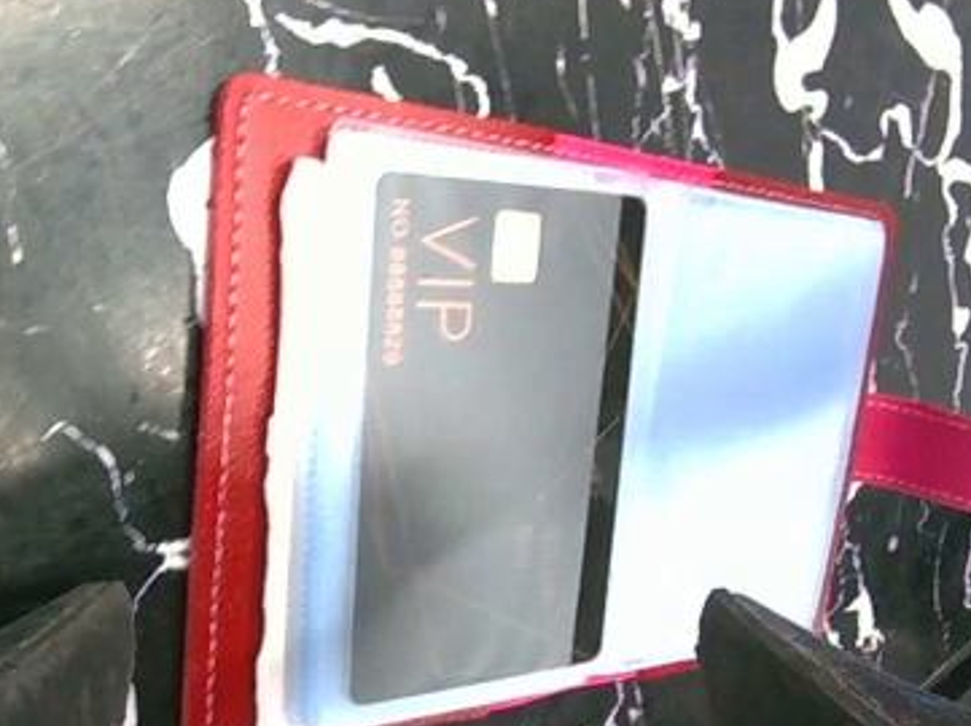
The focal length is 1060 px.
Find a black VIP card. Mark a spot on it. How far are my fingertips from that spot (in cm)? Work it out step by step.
Where the fingertips would meet: pixel (413, 616), depth ≈ 14.9 cm
Black VIP card: pixel (504, 305), depth ≈ 17.2 cm
Forward = object depth − fingertip depth = 17.2 − 14.9 = 2.3 cm
Right of the fingertips ≈ 1.4 cm
Down from the fingertips ≈ -4.8 cm
Straight-line distance = √(forward² + right² + down²) = √(2.3² + 1.4² + (-4.8)²) = 5.5 cm
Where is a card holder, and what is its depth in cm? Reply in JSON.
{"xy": [921, 450], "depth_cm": 23.1}
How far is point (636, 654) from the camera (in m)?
0.208
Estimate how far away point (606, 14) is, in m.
0.183
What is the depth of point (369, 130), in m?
0.154
